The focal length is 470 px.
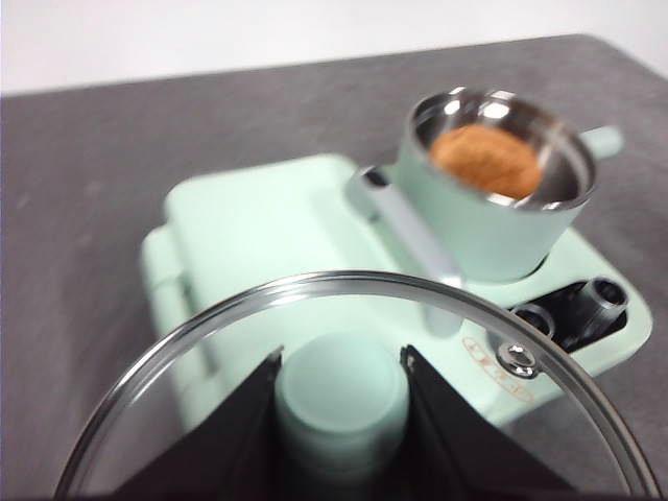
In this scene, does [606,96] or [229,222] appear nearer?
[229,222]

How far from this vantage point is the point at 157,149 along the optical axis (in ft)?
1.78

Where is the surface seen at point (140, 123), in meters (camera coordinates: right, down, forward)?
(-0.241, -0.153, 0.570)

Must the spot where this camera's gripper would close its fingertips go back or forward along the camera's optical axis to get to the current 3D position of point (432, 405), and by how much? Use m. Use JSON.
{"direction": "back", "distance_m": 0.034}

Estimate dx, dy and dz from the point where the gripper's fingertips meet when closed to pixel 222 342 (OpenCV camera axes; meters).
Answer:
(-0.044, 0.004, 0.049)

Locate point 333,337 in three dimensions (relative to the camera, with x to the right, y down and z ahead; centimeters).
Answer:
(-0.2, 2.1, 11.5)

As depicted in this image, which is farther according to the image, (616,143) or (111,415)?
(616,143)

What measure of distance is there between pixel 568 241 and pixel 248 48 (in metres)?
0.49

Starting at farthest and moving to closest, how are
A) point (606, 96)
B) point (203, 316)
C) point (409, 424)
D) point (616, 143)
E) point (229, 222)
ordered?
point (606, 96), point (616, 143), point (229, 222), point (203, 316), point (409, 424)

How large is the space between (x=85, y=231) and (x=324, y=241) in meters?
0.24

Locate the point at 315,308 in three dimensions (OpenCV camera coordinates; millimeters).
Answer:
(-10, 23, 186)

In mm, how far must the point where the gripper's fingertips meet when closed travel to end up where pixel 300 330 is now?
60

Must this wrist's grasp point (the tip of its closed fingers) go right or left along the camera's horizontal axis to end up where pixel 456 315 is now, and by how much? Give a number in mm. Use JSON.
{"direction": "right", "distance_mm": 43}

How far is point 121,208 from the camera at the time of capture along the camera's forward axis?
474mm

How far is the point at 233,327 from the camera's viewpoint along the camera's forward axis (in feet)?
0.58

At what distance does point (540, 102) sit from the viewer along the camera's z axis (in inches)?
28.95

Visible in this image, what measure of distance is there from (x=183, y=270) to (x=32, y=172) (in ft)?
0.90

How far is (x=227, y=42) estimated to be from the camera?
2.125 ft

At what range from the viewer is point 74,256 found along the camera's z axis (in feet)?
1.40

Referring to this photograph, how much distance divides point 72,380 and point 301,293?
0.26 m

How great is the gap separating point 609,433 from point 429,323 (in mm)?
68

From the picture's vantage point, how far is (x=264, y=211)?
375 millimetres

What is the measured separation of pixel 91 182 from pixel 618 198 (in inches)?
24.21

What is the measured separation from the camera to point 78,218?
457mm

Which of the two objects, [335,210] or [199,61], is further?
[199,61]

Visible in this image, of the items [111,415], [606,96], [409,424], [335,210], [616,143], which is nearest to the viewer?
[409,424]

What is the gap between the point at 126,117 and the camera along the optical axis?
574mm
